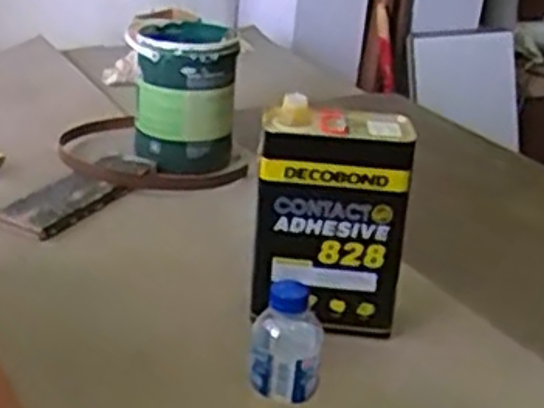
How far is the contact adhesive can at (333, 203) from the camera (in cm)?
105.9
